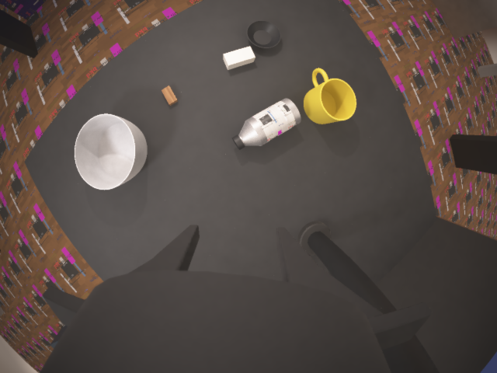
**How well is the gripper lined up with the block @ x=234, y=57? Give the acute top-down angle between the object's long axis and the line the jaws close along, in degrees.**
23

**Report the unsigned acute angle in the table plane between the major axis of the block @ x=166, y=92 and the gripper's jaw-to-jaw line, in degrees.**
59

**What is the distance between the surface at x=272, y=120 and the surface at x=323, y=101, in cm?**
16.9

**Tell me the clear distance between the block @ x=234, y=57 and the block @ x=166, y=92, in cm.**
13.1

